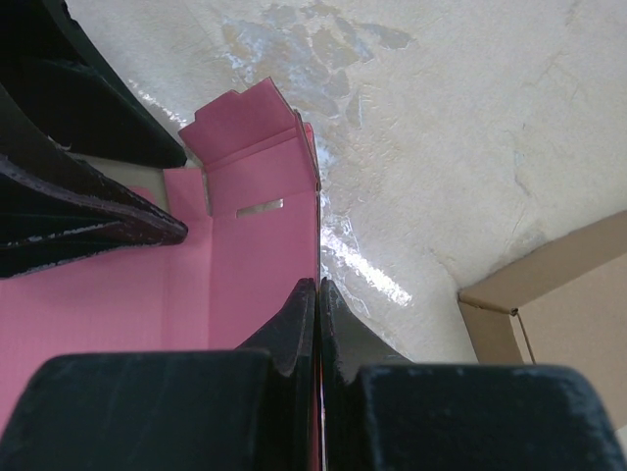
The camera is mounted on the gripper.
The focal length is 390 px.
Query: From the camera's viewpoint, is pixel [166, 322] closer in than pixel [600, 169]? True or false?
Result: true
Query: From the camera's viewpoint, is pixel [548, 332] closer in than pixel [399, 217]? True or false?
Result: true
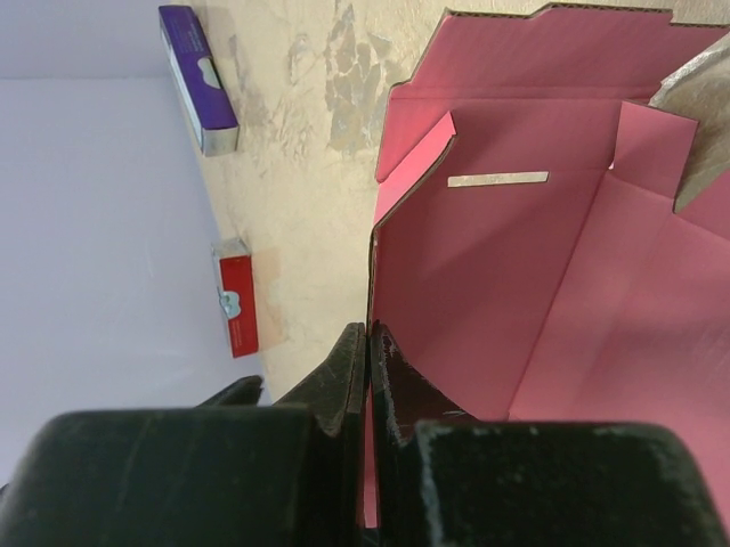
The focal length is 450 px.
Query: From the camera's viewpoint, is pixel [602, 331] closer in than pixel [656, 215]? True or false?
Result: false
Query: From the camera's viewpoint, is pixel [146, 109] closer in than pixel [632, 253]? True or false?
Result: false
